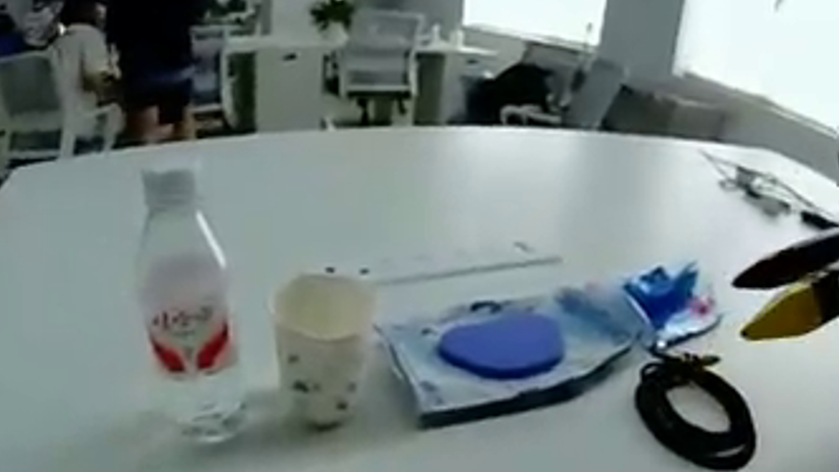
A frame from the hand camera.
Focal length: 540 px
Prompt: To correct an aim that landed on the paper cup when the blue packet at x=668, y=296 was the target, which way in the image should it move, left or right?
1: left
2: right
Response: 2: right

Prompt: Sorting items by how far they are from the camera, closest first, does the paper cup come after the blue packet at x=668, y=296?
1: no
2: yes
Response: 1: no

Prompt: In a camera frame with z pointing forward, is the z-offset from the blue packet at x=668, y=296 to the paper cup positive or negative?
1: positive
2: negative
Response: 2: negative

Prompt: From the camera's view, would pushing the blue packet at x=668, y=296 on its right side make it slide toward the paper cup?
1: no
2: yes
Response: 2: yes

